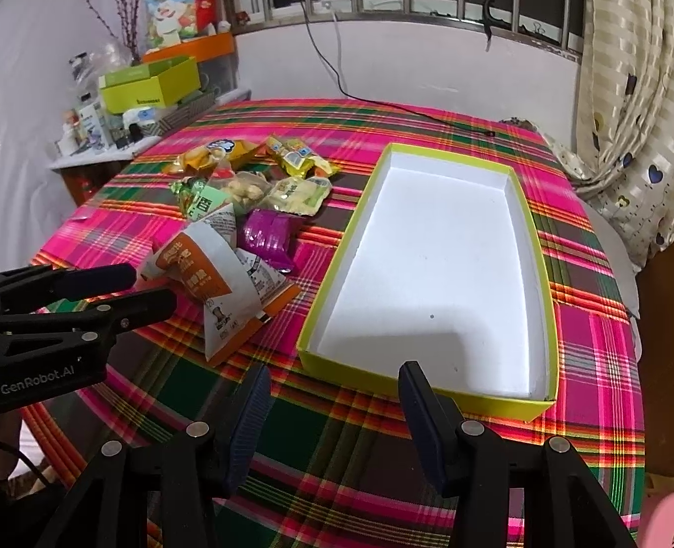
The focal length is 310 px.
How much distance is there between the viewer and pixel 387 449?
150mm

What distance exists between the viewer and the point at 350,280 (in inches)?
9.13

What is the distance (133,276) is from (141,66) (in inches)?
26.50

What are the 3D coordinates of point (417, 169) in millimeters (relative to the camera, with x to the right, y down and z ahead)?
(94, -123, 337)

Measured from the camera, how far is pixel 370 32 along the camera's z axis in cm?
63.2

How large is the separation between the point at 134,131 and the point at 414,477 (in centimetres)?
84.5

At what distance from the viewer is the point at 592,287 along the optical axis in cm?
21.7

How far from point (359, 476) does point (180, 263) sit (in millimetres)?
164

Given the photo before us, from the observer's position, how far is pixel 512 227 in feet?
0.90

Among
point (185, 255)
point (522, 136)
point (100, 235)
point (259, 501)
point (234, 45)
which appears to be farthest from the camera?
point (234, 45)

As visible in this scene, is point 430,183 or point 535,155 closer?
point 430,183

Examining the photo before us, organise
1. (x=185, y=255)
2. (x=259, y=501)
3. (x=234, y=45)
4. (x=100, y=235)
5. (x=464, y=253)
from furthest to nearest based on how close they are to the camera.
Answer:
(x=234, y=45) → (x=100, y=235) → (x=464, y=253) → (x=185, y=255) → (x=259, y=501)

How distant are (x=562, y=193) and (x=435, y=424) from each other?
0.42 metres

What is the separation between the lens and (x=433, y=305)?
0.21 meters

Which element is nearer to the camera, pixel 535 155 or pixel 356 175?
pixel 356 175

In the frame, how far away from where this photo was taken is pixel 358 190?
32.7cm

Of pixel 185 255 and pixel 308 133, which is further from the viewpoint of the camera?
pixel 308 133

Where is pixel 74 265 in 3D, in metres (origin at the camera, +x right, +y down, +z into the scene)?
(-0.331, -0.017, 0.281)

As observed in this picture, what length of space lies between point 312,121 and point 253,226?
36.1 cm

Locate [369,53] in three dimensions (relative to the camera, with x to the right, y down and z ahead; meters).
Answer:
(0.090, -0.608, 0.678)

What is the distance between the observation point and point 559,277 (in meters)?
0.23

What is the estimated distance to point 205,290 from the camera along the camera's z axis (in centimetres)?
17.5

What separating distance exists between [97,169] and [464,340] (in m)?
1.34
